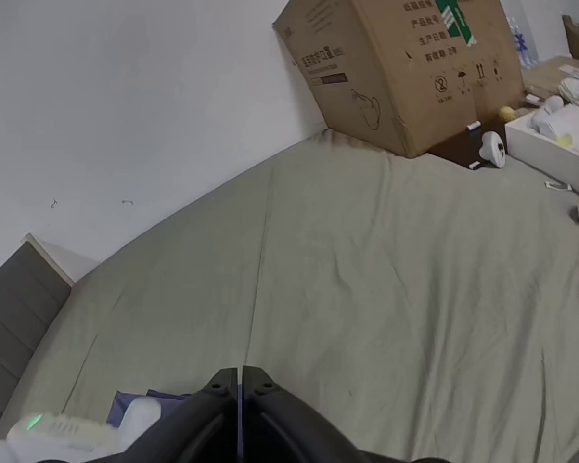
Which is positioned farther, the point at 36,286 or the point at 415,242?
the point at 36,286

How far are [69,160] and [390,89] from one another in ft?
4.084

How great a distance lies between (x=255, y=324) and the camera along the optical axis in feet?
1.295

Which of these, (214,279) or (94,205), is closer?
(214,279)

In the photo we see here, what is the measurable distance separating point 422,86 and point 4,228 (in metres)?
1.882

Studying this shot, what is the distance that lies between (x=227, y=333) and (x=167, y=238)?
0.610m

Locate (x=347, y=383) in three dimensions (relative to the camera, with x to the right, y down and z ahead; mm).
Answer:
(70, 164, 267)

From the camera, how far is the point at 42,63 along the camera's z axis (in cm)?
68.8

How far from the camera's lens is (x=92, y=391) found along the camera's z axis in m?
0.389

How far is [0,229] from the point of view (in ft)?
2.953

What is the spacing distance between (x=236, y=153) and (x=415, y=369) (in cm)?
104.2

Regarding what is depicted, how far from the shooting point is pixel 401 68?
1.695 feet

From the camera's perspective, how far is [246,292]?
466 millimetres

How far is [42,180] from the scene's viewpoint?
0.903 meters

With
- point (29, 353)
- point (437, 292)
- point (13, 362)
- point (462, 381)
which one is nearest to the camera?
point (462, 381)

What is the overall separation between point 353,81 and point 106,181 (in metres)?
1.050

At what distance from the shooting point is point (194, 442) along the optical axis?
0.056 metres

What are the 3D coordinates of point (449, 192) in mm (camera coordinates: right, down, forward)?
(298, -76, 456)

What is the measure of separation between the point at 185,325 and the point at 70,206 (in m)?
1.037

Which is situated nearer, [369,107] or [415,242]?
[415,242]

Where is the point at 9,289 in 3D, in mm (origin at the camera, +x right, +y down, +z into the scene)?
(-1180, 222, 716)

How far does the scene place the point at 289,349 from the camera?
0.335 meters

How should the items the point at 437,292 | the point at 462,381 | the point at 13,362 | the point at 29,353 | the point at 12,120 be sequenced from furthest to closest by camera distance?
the point at 12,120, the point at 29,353, the point at 13,362, the point at 437,292, the point at 462,381
